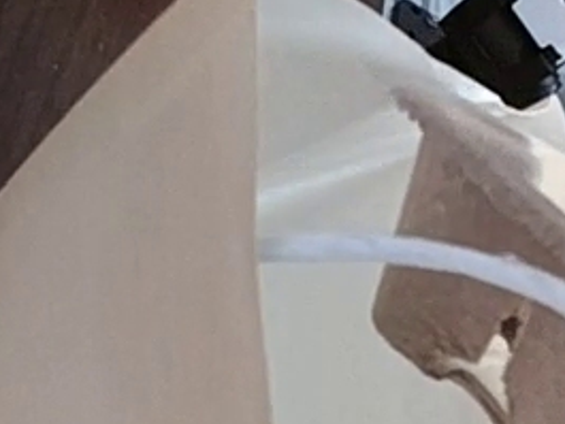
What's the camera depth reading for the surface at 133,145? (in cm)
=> Approx. 15.9 cm
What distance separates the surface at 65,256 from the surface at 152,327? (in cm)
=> Approx. 5.4 cm
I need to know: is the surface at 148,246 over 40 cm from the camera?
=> No
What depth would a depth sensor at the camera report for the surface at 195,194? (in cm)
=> Approx. 13.6 cm
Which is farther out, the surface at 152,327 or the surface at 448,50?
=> The surface at 448,50
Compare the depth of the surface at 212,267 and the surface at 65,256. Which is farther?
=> The surface at 65,256
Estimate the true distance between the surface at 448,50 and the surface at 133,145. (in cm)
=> Approx. 37.0 cm
